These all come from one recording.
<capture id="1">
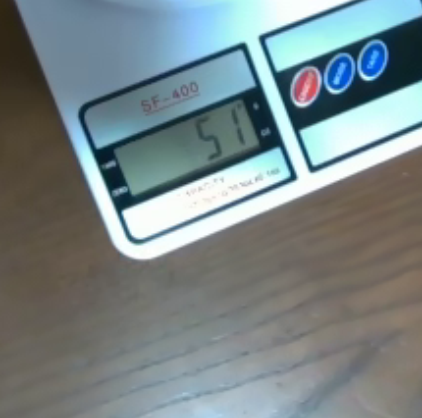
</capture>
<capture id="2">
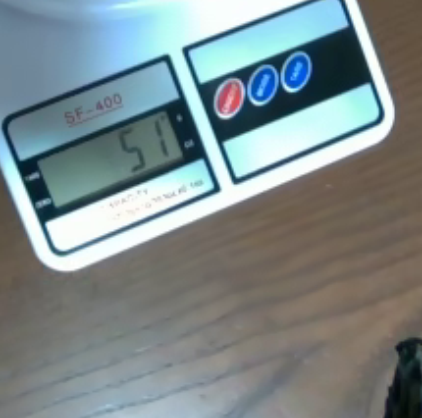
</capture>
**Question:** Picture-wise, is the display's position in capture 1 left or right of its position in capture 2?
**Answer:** right

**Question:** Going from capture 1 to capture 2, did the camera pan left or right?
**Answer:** right

